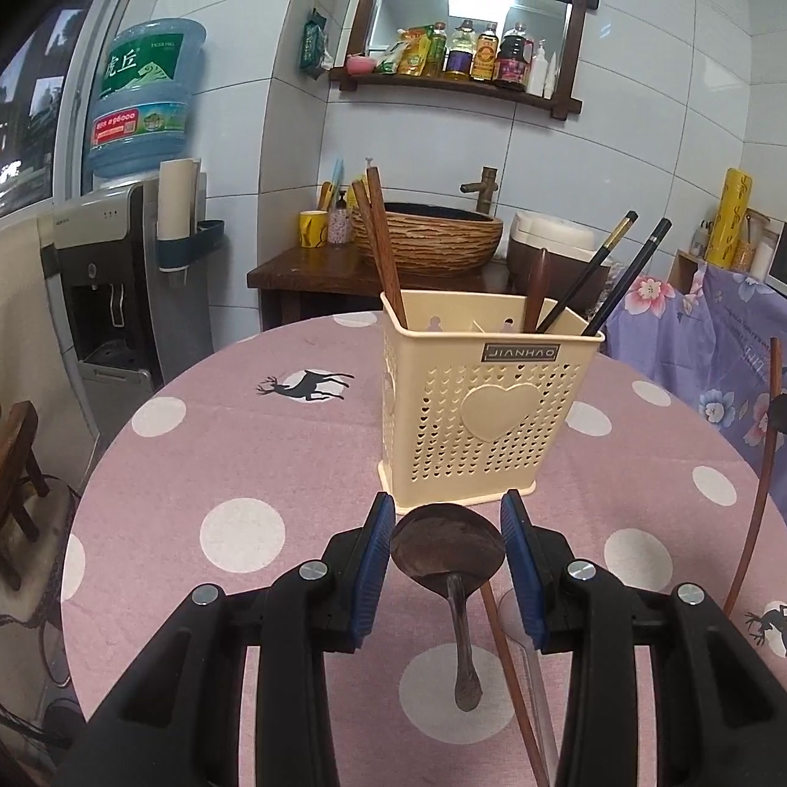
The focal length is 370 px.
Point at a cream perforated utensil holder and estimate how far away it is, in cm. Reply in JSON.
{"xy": [484, 418], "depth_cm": 24.4}
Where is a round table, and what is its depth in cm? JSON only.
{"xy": [266, 461], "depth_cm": 30.2}
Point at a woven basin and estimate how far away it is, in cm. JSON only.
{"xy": [430, 237], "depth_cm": 73.1}
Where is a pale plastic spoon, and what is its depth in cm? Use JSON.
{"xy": [533, 678], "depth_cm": 18.4}
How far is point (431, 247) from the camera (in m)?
0.751
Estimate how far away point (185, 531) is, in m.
0.222
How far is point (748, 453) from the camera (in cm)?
66.0
